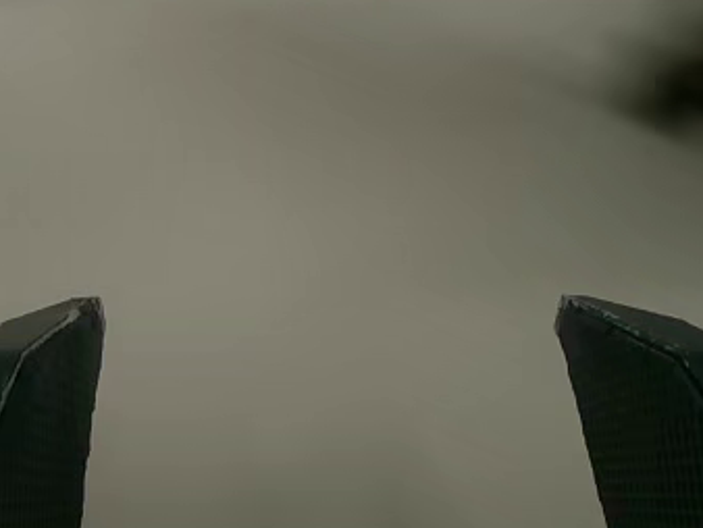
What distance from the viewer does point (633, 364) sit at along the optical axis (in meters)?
0.088

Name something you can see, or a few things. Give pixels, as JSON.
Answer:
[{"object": "beige table", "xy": [279, 229]}]

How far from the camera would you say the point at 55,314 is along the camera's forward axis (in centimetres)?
8.8

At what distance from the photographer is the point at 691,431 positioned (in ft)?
0.248

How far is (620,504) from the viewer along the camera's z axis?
91 mm

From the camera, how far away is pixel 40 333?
7.9cm

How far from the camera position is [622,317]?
0.304 feet
